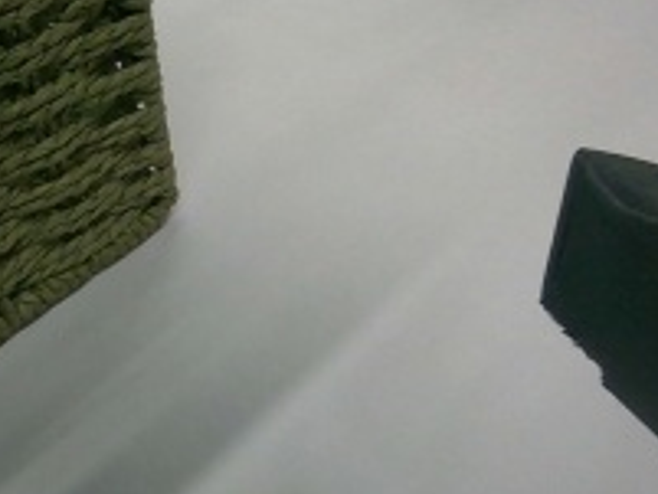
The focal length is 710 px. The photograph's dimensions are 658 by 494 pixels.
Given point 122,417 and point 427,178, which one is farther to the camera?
point 427,178

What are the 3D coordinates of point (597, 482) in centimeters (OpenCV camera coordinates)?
(5.2, 4.7, 15.7)

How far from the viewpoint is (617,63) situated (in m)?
0.254

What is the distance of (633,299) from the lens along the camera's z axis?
8.8 cm

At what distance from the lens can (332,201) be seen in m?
0.203

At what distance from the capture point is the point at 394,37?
0.850ft

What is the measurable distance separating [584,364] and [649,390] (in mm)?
90

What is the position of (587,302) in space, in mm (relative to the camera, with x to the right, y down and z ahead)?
(31, 7, 95)

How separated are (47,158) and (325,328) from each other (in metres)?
0.077

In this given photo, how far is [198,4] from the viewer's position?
27.1 centimetres

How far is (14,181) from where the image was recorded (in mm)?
144

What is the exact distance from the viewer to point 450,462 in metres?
0.156

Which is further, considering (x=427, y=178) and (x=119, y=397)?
(x=427, y=178)

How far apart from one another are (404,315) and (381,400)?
0.079 ft

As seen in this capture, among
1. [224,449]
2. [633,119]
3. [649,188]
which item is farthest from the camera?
[633,119]

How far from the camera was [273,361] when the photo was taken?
16.7 centimetres

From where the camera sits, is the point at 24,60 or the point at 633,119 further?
the point at 633,119

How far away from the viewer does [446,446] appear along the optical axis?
0.519 ft

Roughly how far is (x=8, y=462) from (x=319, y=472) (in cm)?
6.6

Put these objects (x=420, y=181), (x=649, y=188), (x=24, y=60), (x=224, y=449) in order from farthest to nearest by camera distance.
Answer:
(x=420, y=181) > (x=224, y=449) > (x=24, y=60) > (x=649, y=188)

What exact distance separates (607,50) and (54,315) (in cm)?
20.2

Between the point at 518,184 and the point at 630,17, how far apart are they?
103mm

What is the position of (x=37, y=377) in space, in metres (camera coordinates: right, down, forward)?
(-0.068, 0.031, 0.157)
